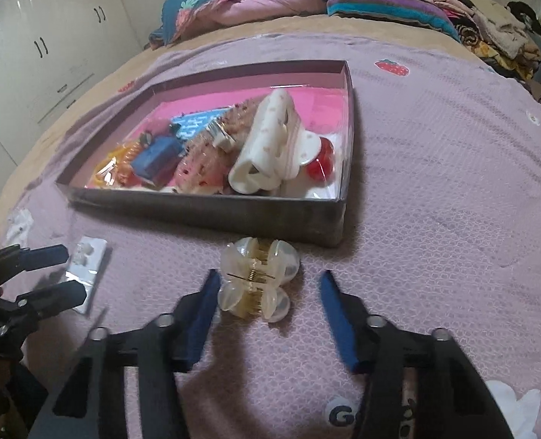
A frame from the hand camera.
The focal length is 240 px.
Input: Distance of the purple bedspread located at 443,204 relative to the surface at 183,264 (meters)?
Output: 0.179
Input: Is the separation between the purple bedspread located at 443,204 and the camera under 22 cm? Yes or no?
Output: yes
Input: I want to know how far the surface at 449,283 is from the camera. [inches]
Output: 3.9
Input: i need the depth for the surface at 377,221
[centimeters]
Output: 13.3
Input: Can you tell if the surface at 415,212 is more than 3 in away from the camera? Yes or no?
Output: yes
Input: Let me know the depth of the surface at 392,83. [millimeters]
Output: 237
